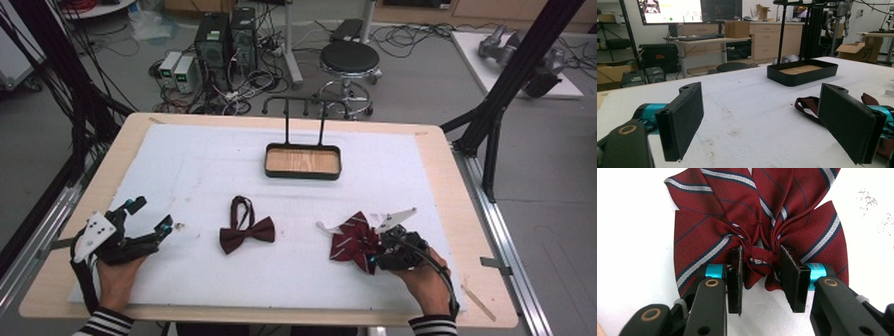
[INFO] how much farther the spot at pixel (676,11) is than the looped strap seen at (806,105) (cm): 125.6
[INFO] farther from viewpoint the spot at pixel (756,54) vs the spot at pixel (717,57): spot at pixel (756,54)
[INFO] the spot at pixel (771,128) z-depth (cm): 21.7
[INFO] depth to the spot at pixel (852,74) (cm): 44.7
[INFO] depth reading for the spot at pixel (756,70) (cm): 48.3
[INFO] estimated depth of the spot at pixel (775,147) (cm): 18.2
